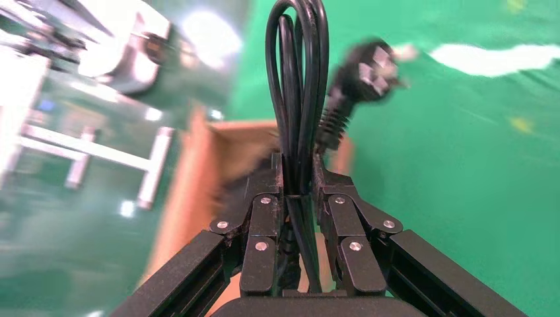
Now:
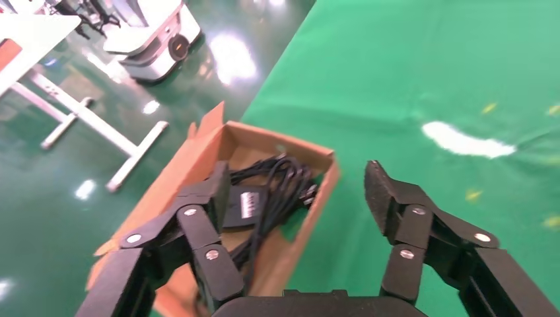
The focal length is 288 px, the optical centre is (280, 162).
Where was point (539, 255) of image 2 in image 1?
out of view
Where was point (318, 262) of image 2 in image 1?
hidden
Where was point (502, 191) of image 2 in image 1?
out of view
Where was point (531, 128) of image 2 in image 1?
out of view
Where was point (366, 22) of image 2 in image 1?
out of view
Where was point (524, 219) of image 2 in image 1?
out of view
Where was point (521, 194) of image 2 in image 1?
out of view
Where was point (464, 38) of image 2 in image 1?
out of view
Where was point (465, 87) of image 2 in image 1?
out of view
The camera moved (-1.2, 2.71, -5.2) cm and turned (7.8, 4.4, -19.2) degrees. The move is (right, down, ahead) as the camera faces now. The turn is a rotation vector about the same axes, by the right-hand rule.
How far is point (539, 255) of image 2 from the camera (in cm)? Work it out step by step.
Same point in image 1: out of view, so can't triangulate
Estimated depth: about 27.2 cm
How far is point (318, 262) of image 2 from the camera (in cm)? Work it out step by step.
Same point in image 1: hidden, so can't triangulate
Estimated depth: about 33.2 cm
